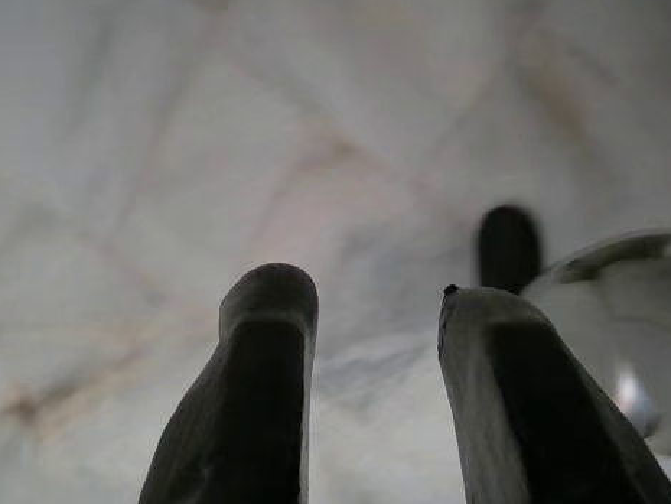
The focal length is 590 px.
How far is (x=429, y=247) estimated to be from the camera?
2.126 feet

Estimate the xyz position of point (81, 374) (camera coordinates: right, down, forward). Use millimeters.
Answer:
(-302, 146, 697)

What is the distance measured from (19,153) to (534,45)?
2.123 feet

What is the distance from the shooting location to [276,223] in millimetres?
650

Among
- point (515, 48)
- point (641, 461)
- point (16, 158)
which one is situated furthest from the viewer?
point (16, 158)

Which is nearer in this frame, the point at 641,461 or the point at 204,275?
the point at 641,461

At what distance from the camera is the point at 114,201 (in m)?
0.680

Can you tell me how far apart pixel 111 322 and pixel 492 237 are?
1.453 ft

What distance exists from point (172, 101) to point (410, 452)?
484 mm

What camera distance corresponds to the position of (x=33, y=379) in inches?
28.08

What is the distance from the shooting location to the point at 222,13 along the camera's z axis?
2.156ft

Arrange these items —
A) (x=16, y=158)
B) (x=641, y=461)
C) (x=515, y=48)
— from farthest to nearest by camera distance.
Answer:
1. (x=16, y=158)
2. (x=515, y=48)
3. (x=641, y=461)

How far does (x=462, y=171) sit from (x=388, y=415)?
0.286 metres

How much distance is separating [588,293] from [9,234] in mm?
711

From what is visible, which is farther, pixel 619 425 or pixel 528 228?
pixel 528 228

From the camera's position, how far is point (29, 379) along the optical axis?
715 mm

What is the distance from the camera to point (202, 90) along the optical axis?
2.143ft

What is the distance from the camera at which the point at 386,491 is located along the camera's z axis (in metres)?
0.682

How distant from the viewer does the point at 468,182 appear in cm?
63.6

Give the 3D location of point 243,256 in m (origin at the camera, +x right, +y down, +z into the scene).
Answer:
(-0.103, 0.004, 0.657)

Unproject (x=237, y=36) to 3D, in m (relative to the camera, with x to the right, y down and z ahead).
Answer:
(-0.109, -0.240, 0.648)

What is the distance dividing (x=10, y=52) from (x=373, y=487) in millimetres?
748

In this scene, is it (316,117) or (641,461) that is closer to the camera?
(641,461)
